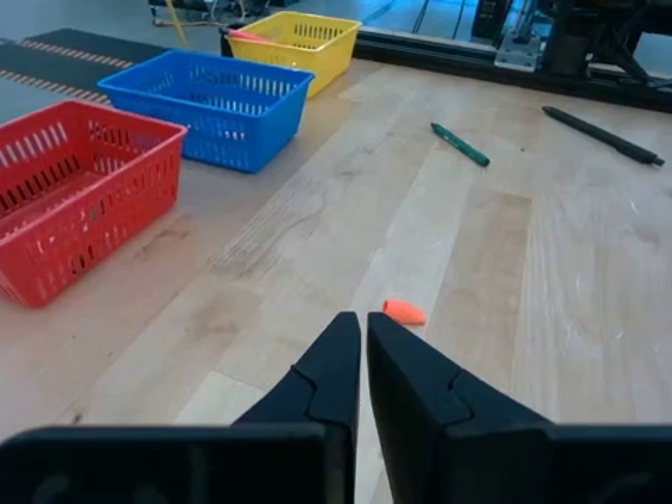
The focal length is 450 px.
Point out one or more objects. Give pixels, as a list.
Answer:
- small eraser (403, 311)

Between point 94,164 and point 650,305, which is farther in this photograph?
point 94,164

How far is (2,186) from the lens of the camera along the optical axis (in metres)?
0.295

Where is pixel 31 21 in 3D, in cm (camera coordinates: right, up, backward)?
(-252.1, 190.5, -365.4)

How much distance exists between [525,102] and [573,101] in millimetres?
64

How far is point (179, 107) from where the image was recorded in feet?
1.127

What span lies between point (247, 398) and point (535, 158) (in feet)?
1.162

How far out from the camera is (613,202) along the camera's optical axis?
1.240 feet

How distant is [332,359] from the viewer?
7.8cm

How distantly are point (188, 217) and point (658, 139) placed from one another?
484mm

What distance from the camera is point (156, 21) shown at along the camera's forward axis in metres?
3.855

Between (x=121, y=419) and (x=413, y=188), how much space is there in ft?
0.890

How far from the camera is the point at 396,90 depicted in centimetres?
55.2

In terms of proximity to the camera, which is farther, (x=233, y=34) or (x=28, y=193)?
(x=233, y=34)

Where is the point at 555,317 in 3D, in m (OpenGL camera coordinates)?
(0.129, -0.038, -0.270)

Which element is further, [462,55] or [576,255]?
[462,55]

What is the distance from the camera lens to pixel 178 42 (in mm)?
3442

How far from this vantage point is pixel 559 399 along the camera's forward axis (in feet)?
0.737
